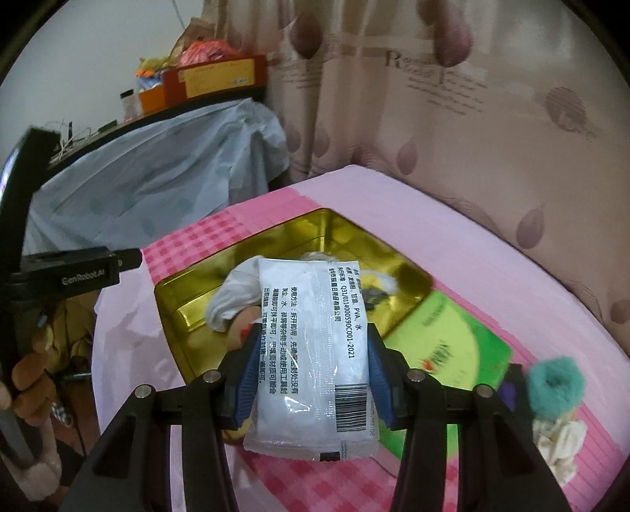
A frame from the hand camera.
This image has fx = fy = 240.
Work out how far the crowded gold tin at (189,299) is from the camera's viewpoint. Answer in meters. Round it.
About 0.25 m.
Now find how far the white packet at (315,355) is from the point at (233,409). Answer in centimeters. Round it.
About 5 cm.
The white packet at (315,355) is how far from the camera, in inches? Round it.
About 4 in.
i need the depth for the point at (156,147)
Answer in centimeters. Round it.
About 55 cm.
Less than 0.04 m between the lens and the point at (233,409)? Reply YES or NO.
NO.
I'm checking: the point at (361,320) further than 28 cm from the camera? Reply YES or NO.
NO.
